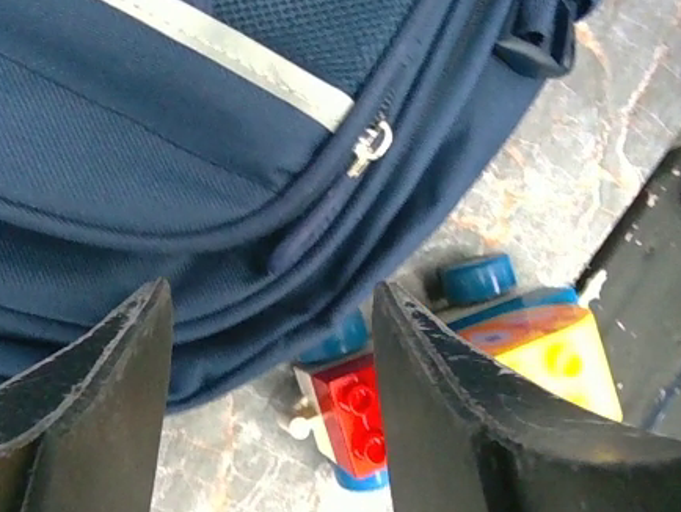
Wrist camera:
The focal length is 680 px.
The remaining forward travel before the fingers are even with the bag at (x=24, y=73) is 37 mm.
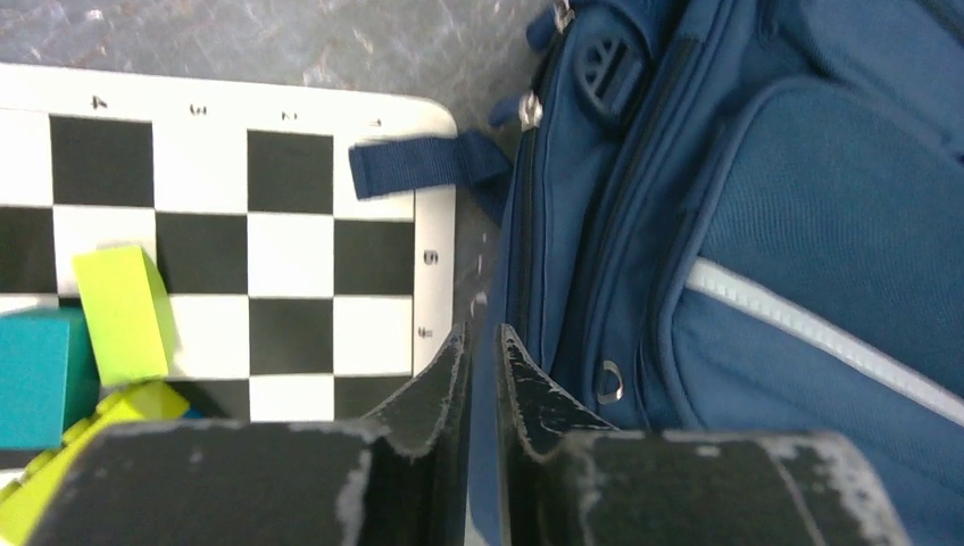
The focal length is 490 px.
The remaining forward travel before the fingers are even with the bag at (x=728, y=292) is 17 mm.
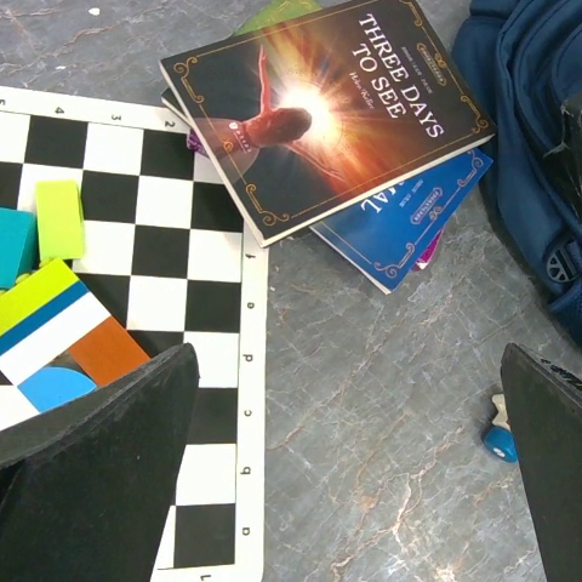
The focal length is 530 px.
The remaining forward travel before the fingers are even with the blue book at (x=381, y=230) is 194 mm.
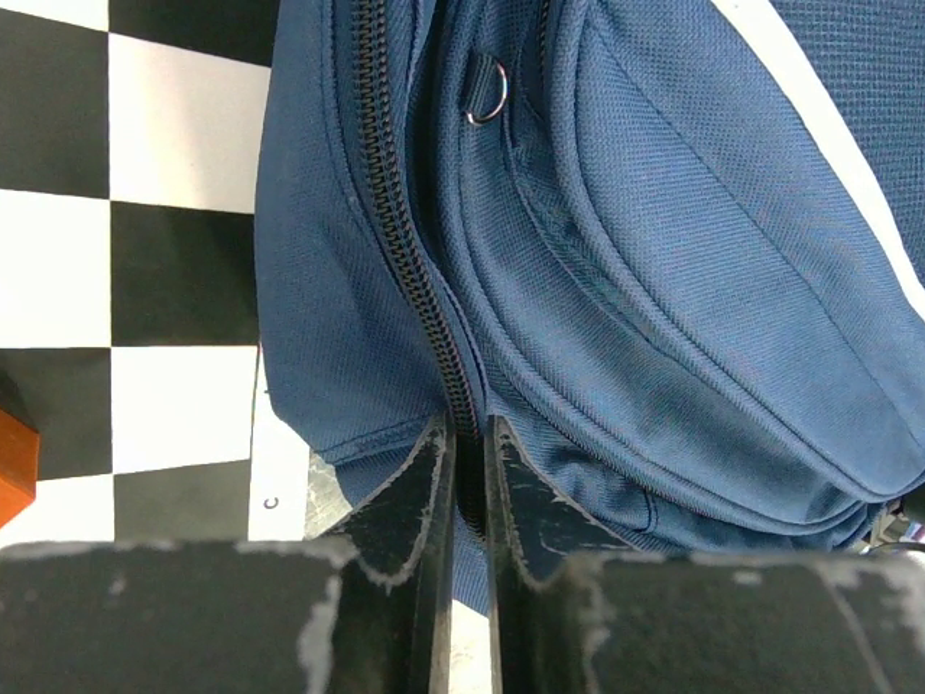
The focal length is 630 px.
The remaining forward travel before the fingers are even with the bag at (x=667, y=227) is 23 mm.
